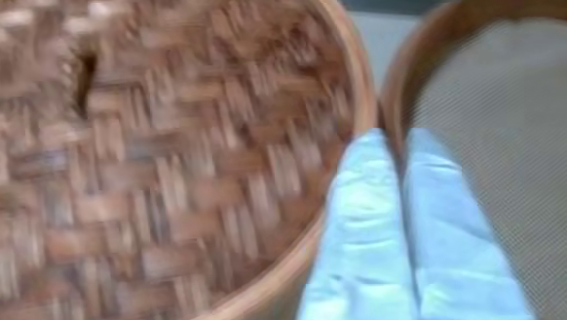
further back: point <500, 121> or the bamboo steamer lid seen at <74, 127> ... point <500, 121>
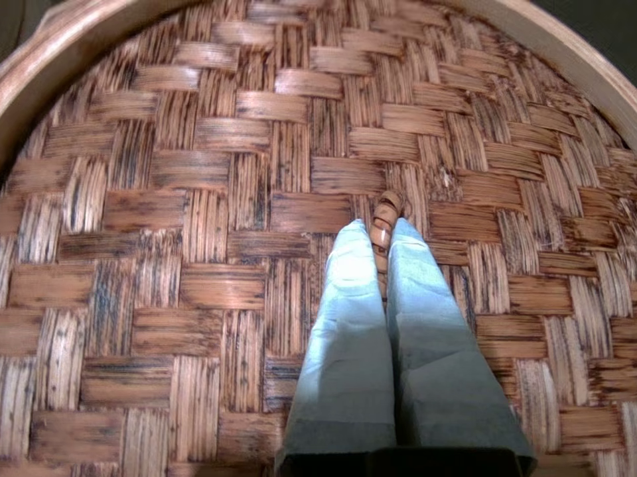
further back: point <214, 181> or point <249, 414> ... point <214, 181>
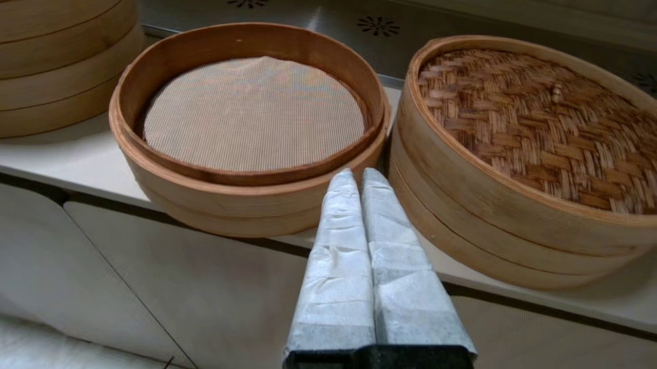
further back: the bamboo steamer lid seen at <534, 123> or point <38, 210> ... point <38, 210>
